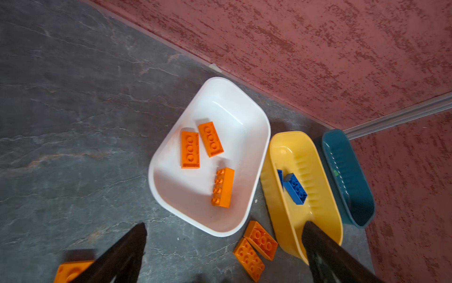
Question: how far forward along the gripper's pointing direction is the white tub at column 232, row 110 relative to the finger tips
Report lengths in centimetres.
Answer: 29.2 centimetres

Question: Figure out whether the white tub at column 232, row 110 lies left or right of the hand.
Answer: right

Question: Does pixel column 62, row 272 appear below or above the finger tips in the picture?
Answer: below

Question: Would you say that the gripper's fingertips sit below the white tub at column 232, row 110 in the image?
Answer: yes

